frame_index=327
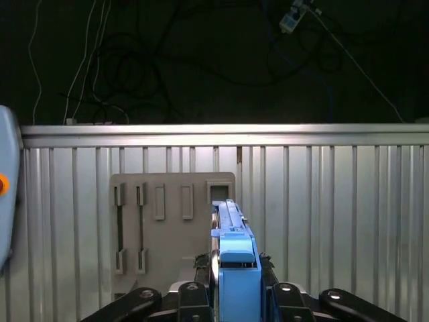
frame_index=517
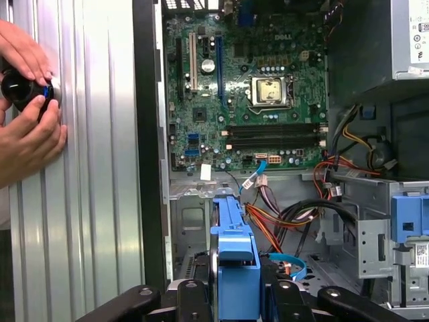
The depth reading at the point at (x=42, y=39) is 42 centimetres.
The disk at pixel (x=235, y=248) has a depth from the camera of 13 centimetres.
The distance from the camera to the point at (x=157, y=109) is 26 centimetres.
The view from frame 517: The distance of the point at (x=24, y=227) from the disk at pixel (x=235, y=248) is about 44 centimetres.
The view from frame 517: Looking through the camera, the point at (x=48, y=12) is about 42 centimetres away.
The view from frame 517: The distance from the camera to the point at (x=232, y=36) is 41 centimetres.
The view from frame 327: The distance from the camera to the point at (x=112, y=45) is 125 centimetres.
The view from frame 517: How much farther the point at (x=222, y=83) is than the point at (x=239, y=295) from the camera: 28 centimetres.
